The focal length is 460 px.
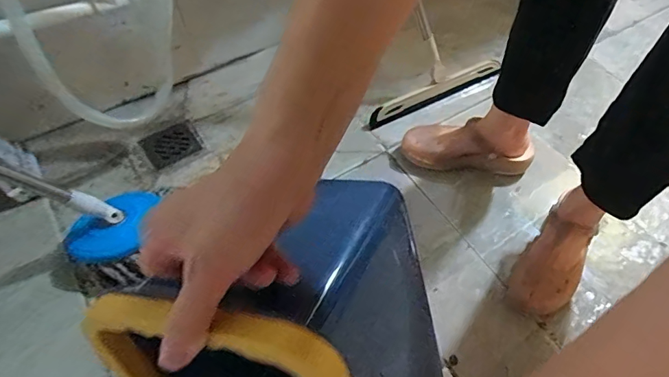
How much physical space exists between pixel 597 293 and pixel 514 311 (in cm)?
15.8

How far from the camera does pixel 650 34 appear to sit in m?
1.059

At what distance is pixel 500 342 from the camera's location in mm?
693

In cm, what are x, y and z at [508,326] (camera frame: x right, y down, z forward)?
(28.5, 22.5, 70.2)

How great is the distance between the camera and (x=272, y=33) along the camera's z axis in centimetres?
107.3

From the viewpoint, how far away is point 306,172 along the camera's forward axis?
0.885 feet

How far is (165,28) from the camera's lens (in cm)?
89.7

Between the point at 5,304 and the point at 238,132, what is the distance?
480 mm

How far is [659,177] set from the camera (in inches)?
21.58

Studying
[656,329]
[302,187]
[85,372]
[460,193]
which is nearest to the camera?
[656,329]

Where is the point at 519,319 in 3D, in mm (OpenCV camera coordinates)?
(305, 214, 701)

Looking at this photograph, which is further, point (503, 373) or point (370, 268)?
point (503, 373)

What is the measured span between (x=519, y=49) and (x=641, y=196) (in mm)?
287

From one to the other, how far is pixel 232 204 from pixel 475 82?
2.913 feet

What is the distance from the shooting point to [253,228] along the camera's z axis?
26.1 cm

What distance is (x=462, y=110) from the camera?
100.1 centimetres

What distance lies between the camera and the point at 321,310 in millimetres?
304

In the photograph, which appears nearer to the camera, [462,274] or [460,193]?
[462,274]

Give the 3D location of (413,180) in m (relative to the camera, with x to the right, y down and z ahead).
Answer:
(0.161, -0.015, 0.880)

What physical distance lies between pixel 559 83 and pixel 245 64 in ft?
2.368

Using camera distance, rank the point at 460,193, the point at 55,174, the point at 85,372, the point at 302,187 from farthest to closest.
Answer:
the point at 55,174 → the point at 460,193 → the point at 85,372 → the point at 302,187

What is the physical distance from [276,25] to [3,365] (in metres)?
0.781
